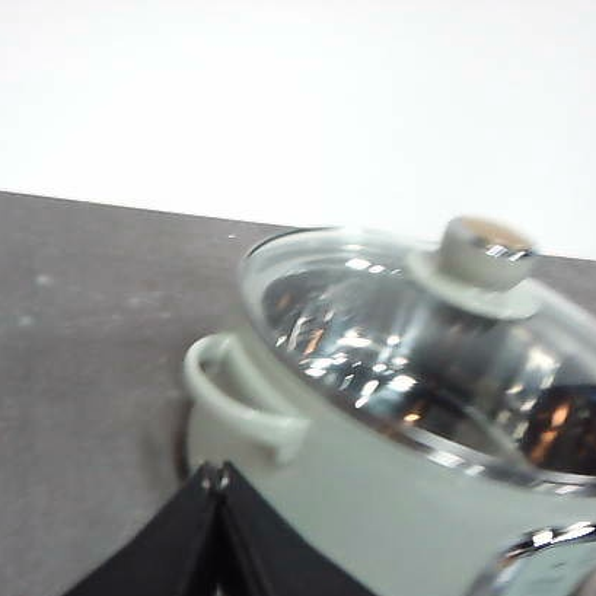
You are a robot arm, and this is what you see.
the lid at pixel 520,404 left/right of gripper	right
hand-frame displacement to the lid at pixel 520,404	19.6 cm to the right, 11.1 cm down and 27.4 cm forward
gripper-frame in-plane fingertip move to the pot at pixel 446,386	15.6 cm to the right and 10.9 cm down
